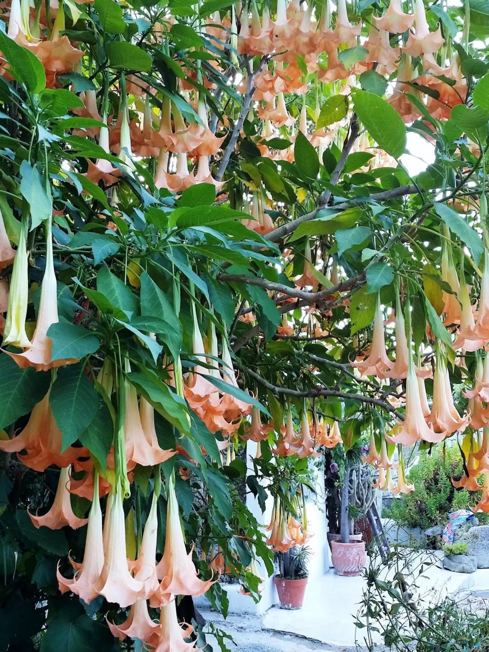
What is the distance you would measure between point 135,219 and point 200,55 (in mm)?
441

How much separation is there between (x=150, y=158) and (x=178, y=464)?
1.08 m

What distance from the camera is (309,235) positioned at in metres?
1.26

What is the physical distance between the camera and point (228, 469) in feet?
6.61

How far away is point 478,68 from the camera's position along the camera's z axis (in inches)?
45.9

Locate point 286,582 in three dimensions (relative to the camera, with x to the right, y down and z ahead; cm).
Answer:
(34, 208, 471)

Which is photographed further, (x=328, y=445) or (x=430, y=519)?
(x=430, y=519)

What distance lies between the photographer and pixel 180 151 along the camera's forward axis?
119 cm

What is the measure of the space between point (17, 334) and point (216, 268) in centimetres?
61

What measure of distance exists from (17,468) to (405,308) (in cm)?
75

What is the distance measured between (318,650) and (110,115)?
3714 millimetres

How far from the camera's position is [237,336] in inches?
69.4

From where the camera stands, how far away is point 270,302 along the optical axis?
3.70 feet

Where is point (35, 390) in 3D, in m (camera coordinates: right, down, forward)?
(-0.25, 0.08, 0.68)

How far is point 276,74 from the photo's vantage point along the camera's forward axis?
163 centimetres

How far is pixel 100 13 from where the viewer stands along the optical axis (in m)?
0.99

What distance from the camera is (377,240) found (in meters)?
1.15

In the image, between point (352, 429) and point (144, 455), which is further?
point (352, 429)

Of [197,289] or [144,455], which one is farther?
[197,289]

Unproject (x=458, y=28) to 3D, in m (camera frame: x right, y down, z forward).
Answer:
(0.53, -0.74, 1.46)

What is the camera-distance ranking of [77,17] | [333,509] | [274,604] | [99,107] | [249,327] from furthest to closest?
[333,509] → [274,604] → [249,327] → [99,107] → [77,17]

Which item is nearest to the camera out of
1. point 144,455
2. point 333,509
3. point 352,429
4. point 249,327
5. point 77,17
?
point 144,455

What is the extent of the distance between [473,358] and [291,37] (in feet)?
3.22
